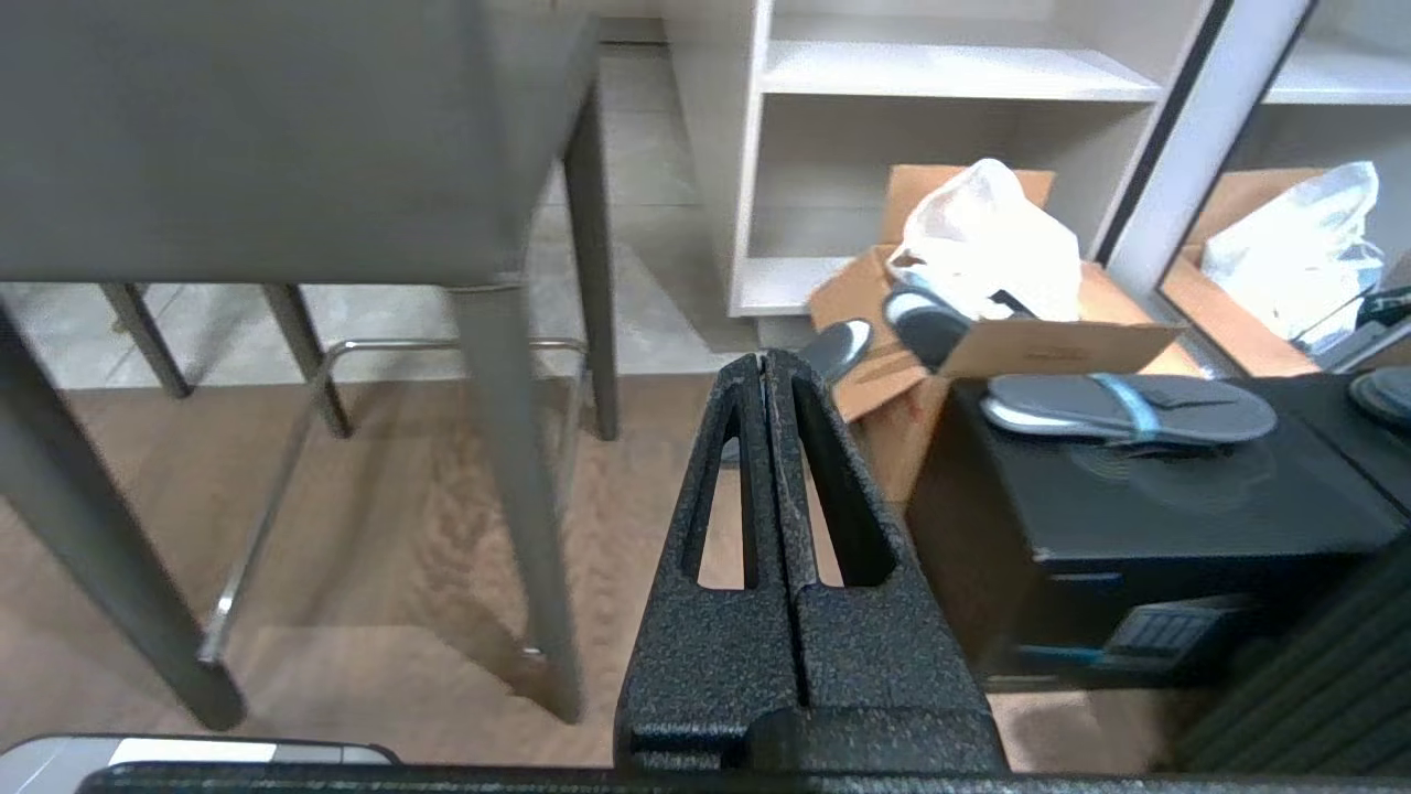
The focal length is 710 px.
**Say the depth of the cardboard box at (889, 395).
[1] 245.2cm
[2] 144.0cm
[3] 84.6cm**
3

**Report the longest visible dimension of the slipper at (1129, 409).
[1] 29.3cm
[2] 8.7cm
[3] 13.0cm
[4] 19.5cm**
1

**camera to the backrest distance pls
[1] 32.8cm
[2] 51.3cm**
1

